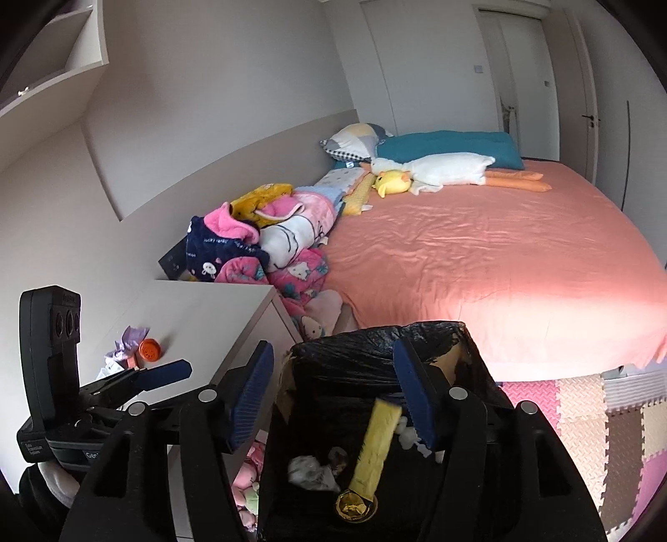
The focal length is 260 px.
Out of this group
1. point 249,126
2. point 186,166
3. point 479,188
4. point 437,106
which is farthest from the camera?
point 437,106

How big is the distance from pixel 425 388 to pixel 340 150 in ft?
5.97

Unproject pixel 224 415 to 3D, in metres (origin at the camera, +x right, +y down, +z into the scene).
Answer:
(-0.036, 0.044, 0.070)

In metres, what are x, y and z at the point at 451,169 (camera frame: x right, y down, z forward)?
(0.650, -0.616, 1.215)

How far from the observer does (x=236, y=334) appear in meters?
0.38

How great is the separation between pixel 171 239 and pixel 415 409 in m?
0.87

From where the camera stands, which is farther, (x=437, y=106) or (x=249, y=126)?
(x=437, y=106)

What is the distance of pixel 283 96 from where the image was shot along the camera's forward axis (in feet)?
3.96

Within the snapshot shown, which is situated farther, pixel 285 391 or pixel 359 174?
pixel 359 174

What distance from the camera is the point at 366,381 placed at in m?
0.48

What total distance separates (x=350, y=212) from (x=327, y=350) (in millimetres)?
937

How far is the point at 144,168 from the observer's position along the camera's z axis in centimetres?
58.1

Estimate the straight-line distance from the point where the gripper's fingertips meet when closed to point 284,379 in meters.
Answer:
0.32

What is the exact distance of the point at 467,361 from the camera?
37.5cm

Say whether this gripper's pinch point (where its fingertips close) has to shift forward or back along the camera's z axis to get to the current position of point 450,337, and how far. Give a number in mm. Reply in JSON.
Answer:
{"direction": "forward", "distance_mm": 260}

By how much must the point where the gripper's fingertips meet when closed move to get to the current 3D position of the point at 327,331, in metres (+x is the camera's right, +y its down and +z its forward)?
(-0.019, 0.109, 0.599)

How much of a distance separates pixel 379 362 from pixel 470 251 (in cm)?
61.4

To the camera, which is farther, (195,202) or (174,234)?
(195,202)

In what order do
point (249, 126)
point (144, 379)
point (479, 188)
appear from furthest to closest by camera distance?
point (479, 188)
point (249, 126)
point (144, 379)

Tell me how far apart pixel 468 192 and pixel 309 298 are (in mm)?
1008

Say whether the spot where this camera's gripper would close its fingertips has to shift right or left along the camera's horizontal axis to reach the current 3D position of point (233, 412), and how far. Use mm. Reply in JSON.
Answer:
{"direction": "left", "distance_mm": 34}

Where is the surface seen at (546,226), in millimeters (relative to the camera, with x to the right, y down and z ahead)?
(899, -231, 787)

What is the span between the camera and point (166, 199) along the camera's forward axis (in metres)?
0.68

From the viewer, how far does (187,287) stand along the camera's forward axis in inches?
21.48

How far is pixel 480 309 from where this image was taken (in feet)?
2.19

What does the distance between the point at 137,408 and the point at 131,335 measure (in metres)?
0.53

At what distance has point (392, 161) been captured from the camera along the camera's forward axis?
1.44m
